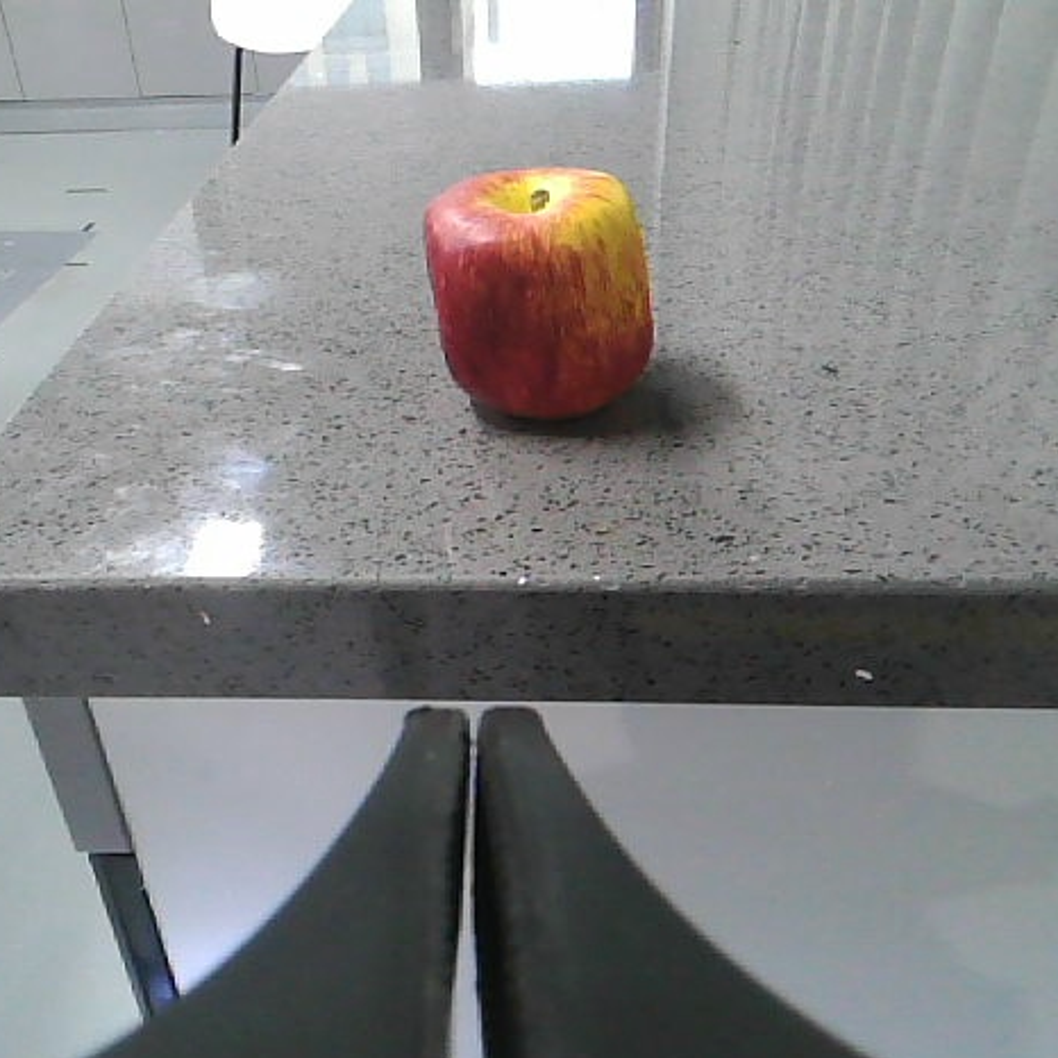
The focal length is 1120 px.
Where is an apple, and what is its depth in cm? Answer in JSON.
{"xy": [534, 250], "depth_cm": 29.9}
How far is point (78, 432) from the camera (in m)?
0.345
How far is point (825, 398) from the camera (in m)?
0.343
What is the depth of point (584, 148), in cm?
58.4
